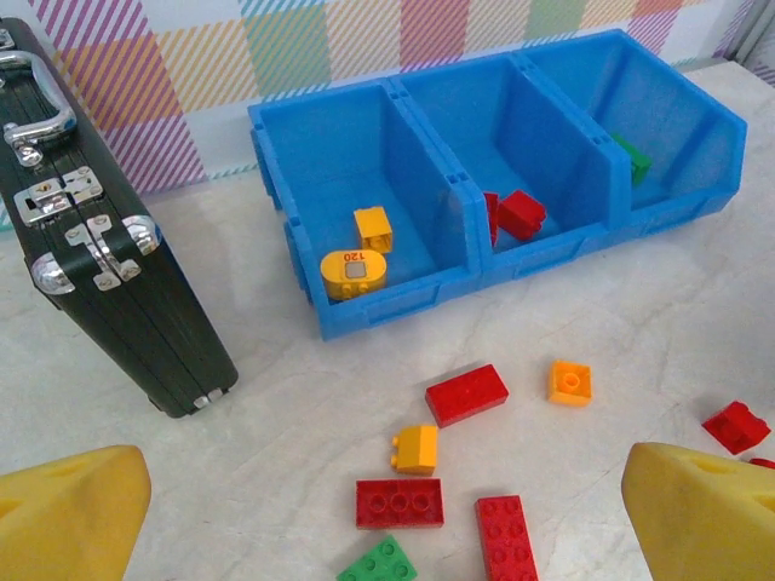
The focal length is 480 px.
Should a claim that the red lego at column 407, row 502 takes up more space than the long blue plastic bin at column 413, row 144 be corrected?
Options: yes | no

yes

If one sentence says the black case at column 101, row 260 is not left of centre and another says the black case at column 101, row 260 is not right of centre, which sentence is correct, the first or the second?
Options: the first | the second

the second

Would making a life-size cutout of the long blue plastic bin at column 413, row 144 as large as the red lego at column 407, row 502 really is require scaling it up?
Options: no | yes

no

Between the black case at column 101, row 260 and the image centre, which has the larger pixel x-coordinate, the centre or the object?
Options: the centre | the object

the centre

